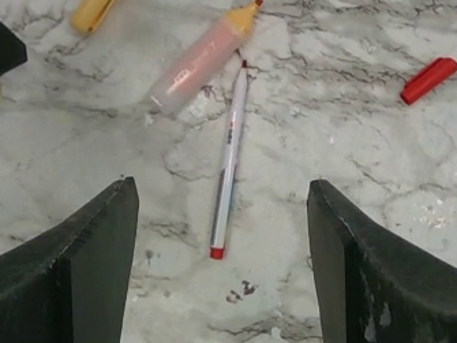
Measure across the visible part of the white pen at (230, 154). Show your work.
Physical size ≈ 13.5 cm
Opposite edges: (216, 259), (244, 60)
Size in the image = √((244 − 216)² + (259 − 60)²) = 201 px
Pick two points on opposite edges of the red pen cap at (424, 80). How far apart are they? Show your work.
Physical size ≈ 4.4 cm
Opposite edges: (401, 99), (453, 59)
Size in the image = √((453 − 401)² + (99 − 59)²) = 66 px
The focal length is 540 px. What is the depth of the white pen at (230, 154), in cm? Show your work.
Distance = focal length × physical size ÷ size in the image = 540 × 13.5 ÷ 201 = 36.3 cm
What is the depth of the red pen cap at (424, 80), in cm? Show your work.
Distance = focal length × physical size ÷ size in the image = 540 × 4.4 ÷ 66 = 36.0 cm
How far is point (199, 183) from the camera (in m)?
0.367
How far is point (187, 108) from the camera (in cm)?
37.4
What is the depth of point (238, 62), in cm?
37.6
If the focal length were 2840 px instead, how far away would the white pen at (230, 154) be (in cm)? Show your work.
Distance = focal length × physical size ÷ size in the image = 2840 × 13.5 ÷ 201 = 190.7 cm
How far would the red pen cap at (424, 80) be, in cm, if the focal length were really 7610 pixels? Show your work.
Distance = focal length × physical size ÷ size in the image = 7610 × 4.4 ÷ 66 = 507.3 cm
